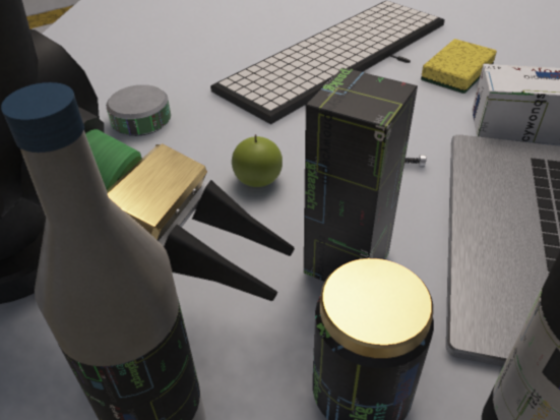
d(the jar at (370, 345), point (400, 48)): 676 millimetres.
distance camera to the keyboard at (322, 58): 855 millimetres.
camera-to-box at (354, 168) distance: 430 millimetres.
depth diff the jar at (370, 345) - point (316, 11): -686 millimetres.
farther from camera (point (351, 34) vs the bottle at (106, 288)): Point (351, 34).
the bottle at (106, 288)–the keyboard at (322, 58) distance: 661 millimetres.
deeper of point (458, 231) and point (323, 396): Point (458, 231).
